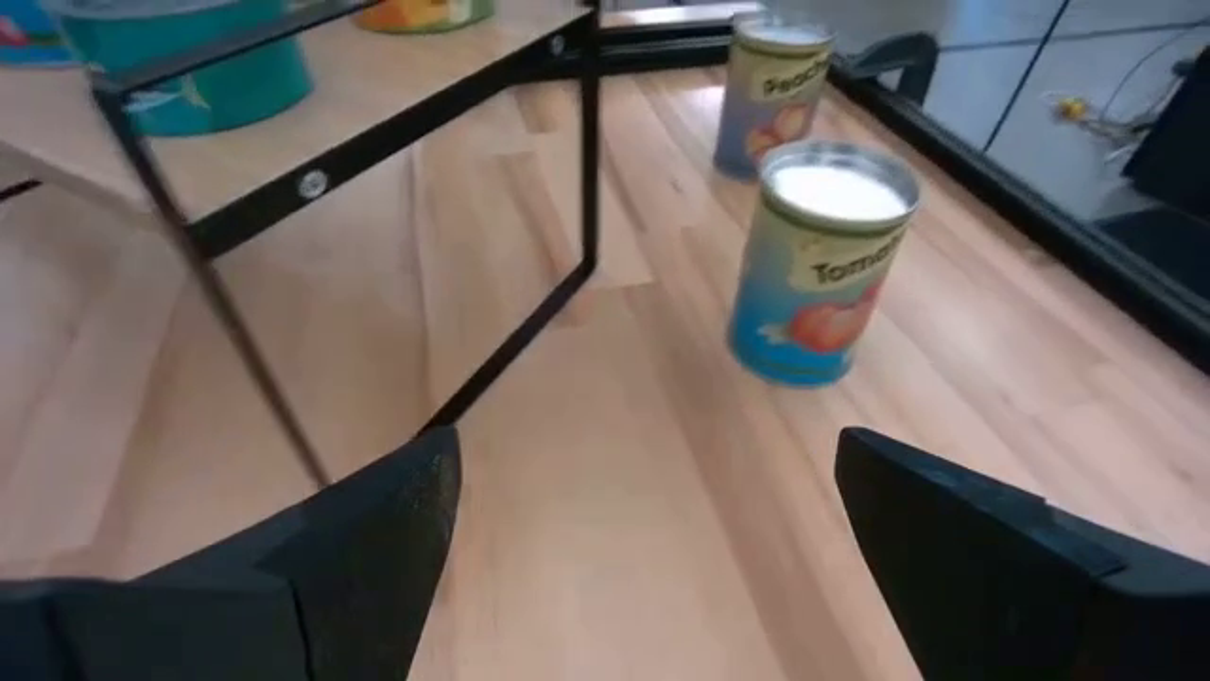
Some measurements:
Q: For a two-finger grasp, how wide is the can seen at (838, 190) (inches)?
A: That'd be about 2.4 inches.
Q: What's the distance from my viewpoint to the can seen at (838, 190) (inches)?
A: It's about 10.3 inches away.
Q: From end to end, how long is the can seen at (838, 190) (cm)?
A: Maybe 11.5 centimeters.
